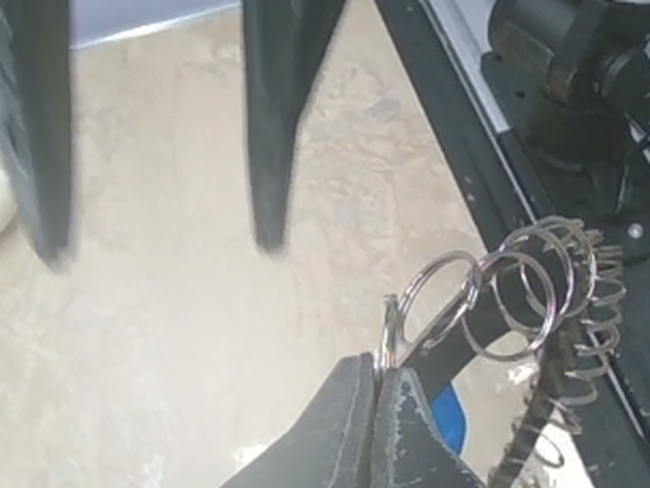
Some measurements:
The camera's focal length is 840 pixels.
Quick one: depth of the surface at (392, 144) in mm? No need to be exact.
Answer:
Its depth is about 585mm.
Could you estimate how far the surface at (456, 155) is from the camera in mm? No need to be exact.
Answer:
573mm or so.
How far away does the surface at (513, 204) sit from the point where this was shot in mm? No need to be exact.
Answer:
541mm, roughly.
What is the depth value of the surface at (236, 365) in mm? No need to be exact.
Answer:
I'd say 507mm.
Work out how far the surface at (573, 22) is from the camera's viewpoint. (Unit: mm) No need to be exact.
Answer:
422mm, roughly.
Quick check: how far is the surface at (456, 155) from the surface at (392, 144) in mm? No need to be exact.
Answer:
46mm
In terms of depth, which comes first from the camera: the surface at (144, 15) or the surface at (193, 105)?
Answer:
It's the surface at (193, 105).
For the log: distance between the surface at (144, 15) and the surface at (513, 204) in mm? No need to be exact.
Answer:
Best guess: 380mm.
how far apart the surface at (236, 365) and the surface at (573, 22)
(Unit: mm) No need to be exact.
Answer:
I get 274mm.
